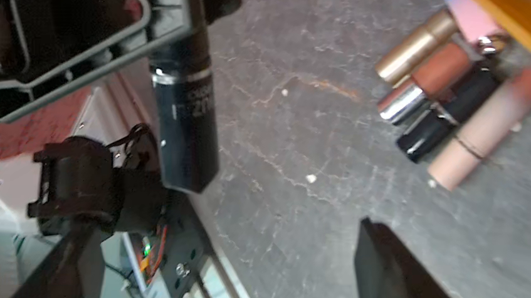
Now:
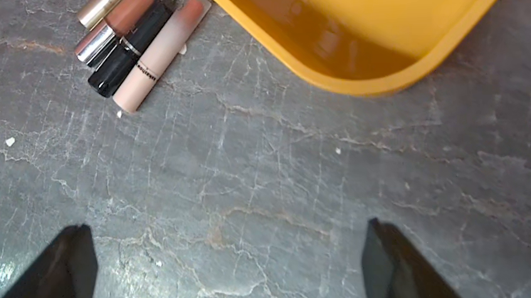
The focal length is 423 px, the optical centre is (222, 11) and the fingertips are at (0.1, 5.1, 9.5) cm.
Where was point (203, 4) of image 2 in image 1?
out of view
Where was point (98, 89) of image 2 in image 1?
[408, 153]
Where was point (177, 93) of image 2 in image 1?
[511, 178]
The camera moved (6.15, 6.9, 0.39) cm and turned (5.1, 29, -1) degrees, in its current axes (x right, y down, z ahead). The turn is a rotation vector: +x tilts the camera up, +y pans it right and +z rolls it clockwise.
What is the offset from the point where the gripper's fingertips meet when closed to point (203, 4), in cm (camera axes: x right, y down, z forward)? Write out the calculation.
Same point in image 1: out of view, so can't triangulate
Depth by eye: about 30.7 cm
Right of the camera = (x - centre x) * depth / focal length = (203 - 222) * 30.7 / 423 = -1.4 cm
Down from the camera = (y - centre y) * depth / focal length = (4 - 11) * 30.7 / 423 = -0.5 cm
From the fingertips = (right, down, depth) - fingertips = (-1.4, -0.5, 30.7) - (0.1, 5.1, 9.5) = (-1.5, -5.6, 21.2) cm
Between the fingers? no
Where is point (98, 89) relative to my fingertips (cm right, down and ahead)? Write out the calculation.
Same point in image 1: (408, 153)
Lens distortion: small
Without the rotation = (408, 153) rotated by (-5.1, -29, 1) degrees = (182, 185)
Shift in y = 185 - 89 = 96 px
Pixels from centre = 185 - 11 = 174 px
Depth = (focal length * move down - pixels from centre * move ahead) / shift = (423 * 6.9 - 174 * 0.39) / 96 = (2918.7 - 67.86) / 96 = 2850.84 / 96 = 29.7 cm
Right of the camera: about -8.7 cm
Down from the camera: about 5.2 cm
From the fingertips = (right, down, depth) - fingertips = (-8.7, 5.2, 29.7) - (0.1, 5.1, 9.5) = (-8.8, 0.1, 20.2) cm
Between the fingers? no
